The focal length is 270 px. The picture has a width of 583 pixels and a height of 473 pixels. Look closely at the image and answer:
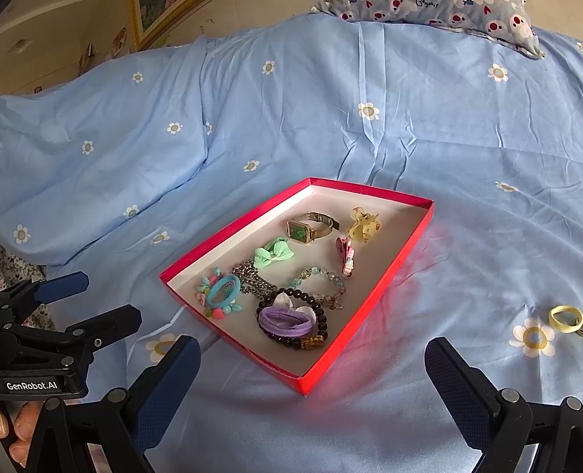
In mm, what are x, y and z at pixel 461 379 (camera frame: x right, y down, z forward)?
(54, 45, 65)

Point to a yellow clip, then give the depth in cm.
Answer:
(364, 226), 30.2 cm

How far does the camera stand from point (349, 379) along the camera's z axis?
0.539 ft

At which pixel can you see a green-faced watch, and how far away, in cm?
(300, 231), 32.4 cm

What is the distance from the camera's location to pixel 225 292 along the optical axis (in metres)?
0.260

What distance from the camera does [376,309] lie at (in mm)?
218

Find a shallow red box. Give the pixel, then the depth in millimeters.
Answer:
(406, 250), 253 millimeters

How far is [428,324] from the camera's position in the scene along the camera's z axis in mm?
186

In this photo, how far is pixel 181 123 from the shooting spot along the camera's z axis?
79.0 centimetres

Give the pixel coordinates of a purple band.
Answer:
[284,318]

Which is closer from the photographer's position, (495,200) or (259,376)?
(259,376)

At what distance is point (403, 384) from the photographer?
146mm

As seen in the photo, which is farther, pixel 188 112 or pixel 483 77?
pixel 188 112

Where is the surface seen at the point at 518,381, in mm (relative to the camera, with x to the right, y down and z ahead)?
(154, 96, 114)

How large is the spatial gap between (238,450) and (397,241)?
26.1cm

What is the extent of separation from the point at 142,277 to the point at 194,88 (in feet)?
2.406

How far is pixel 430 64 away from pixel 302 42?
323 mm

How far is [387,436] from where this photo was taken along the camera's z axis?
0.116 m

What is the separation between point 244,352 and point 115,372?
16.2cm

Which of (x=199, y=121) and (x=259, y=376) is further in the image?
(x=199, y=121)

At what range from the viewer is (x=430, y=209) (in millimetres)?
297
